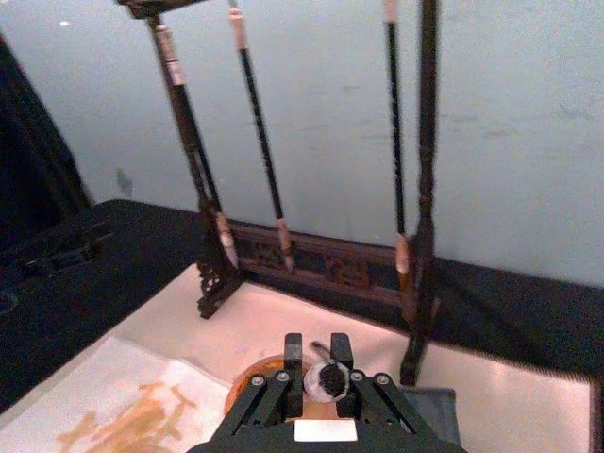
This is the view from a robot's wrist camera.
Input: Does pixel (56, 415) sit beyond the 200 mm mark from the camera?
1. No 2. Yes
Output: 2
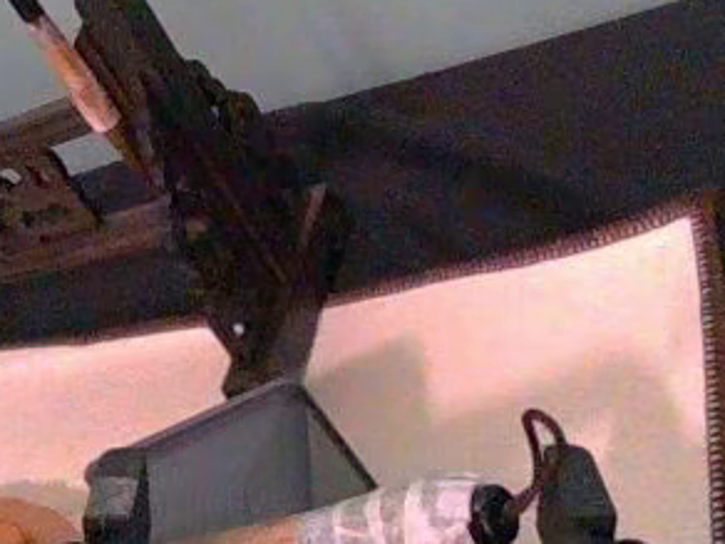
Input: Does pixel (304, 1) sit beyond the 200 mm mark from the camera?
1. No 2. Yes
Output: 2
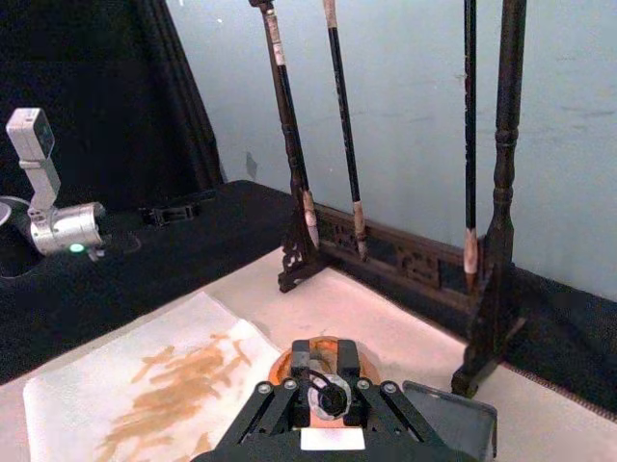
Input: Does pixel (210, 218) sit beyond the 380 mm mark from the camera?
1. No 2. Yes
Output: 2
